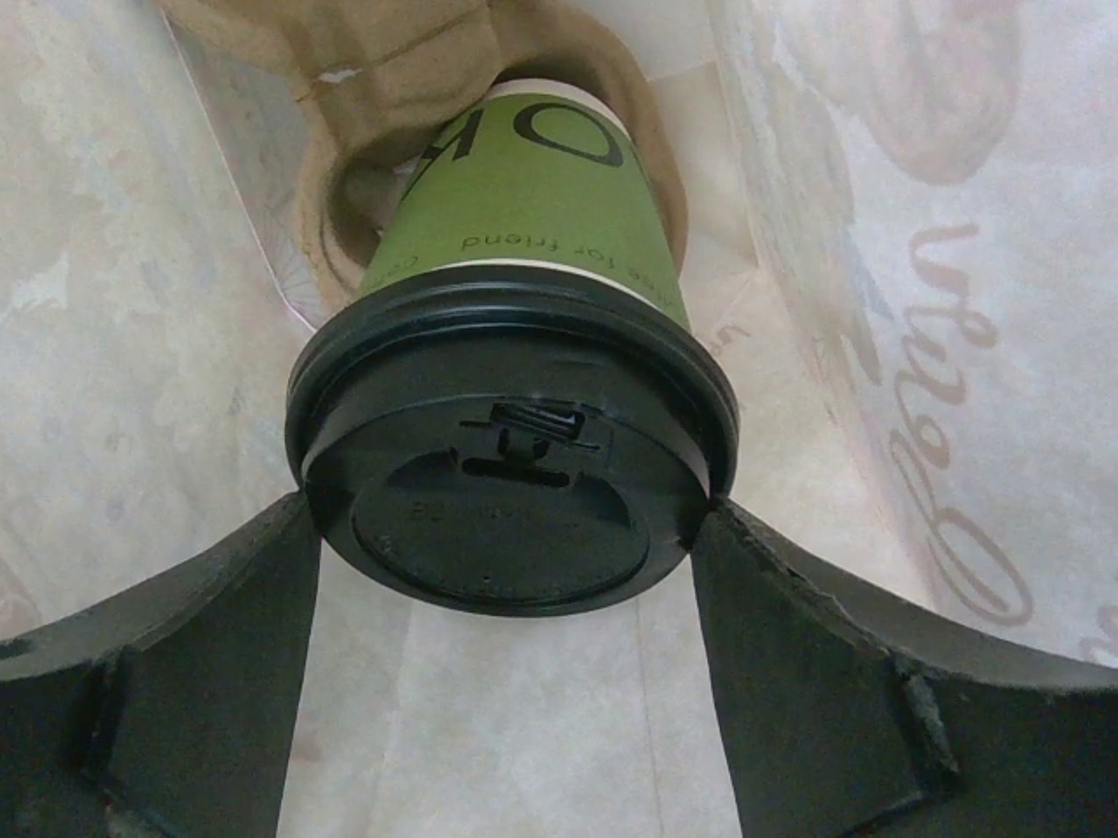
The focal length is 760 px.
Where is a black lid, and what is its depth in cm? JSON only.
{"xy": [516, 419], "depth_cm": 12.6}
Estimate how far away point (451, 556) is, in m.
0.152
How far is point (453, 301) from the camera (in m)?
0.131
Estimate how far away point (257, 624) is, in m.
0.107
